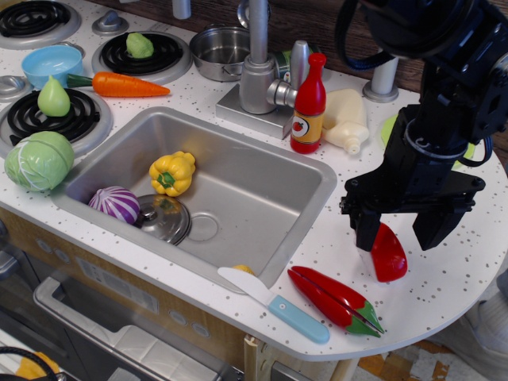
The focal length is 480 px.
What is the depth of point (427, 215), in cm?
38.6
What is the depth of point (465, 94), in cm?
28.9
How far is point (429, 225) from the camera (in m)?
0.384
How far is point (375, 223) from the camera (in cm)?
35.3
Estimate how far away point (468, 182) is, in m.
0.351
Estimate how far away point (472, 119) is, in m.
0.278
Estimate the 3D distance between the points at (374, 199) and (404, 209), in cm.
2.8
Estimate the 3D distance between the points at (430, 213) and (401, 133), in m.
0.081
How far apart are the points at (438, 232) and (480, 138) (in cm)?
9.8
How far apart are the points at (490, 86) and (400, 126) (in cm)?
8.6
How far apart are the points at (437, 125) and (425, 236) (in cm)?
12.4
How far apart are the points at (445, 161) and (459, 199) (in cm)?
6.7
